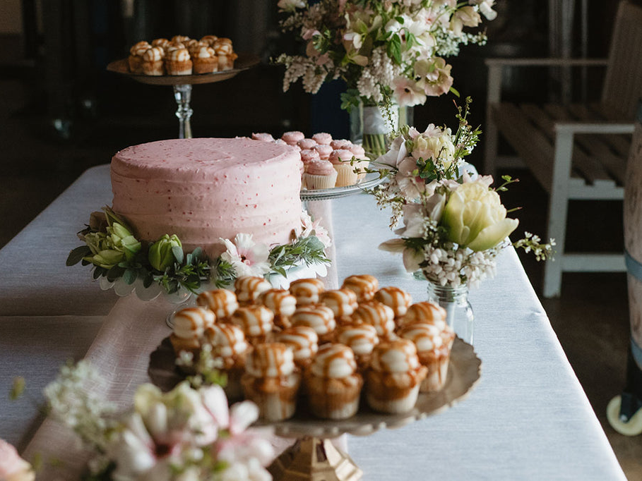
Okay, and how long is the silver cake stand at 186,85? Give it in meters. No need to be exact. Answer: Roughly 0.3 m
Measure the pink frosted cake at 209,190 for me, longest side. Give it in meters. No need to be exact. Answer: Roughly 0.2 m
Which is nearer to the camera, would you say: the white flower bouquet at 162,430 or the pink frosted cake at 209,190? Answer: The white flower bouquet
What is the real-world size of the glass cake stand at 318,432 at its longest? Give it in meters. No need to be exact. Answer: Roughly 0.3 m
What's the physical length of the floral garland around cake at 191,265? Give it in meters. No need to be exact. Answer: Roughly 0.3 m
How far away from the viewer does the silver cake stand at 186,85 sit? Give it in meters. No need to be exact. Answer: Roughly 2.3 m
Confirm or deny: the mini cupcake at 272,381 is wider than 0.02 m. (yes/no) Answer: Yes
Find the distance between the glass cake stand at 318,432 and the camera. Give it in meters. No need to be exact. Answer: Roughly 1.0 m
